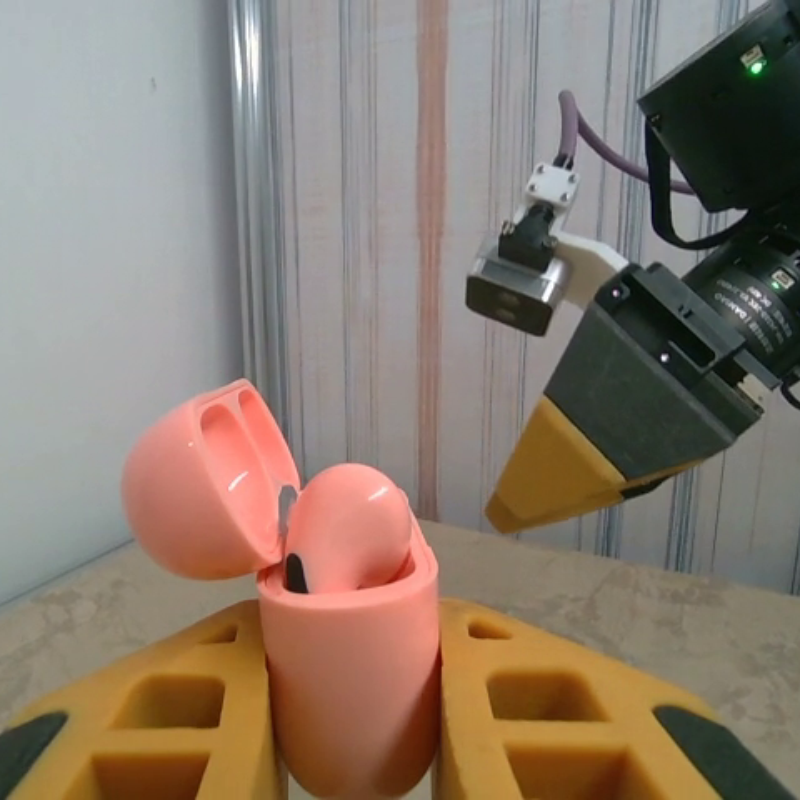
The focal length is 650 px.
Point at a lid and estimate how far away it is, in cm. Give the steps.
Location: (202, 482)
Edges: (173, 410), (247, 572)
Size in the image = √((247 − 173)² + (572 − 410)²) = 178 px
Physical size ≈ 2.1 cm
Depth = focal length × physical size ÷ size in the image = 650 × 2.1 ÷ 178 = 7.7 cm
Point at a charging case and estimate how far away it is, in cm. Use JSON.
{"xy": [347, 659], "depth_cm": 6.7}
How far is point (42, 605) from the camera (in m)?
0.602
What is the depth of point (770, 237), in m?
0.248
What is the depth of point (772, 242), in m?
0.247
